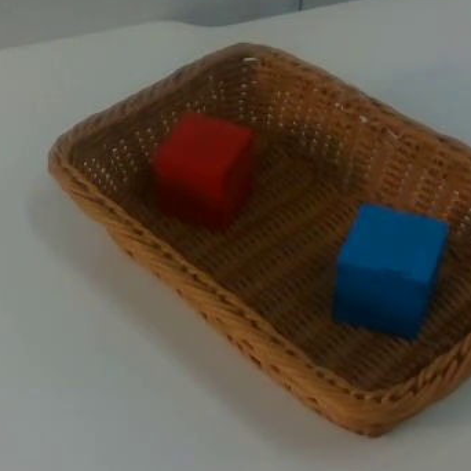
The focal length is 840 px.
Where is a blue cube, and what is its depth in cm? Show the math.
Position in the image: (390, 255)
Opposite edges: (371, 328), (402, 212)
Span in the image = sqrt((402 - 371)^2 + (328 - 212)^2) = 120 px
Real span ≈ 6.8 cm
Distance = focal length * real span / span in the image = 840 * 6.8 / 120 = 47.6 cm
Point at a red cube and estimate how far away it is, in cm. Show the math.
Position in the image: (204, 163)
Opposite edges: (189, 220), (218, 118)
Span in the image = sqrt((218 - 189)^2 + (220 - 118)^2) = 106 px
Real span ≈ 6.8 cm
Distance = focal length * real span / span in the image = 840 * 6.8 / 106 = 53.9 cm
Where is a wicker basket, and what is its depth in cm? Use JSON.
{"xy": [335, 152], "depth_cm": 57.4}
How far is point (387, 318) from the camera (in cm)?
48.2
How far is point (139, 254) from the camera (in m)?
0.484
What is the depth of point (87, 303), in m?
0.536
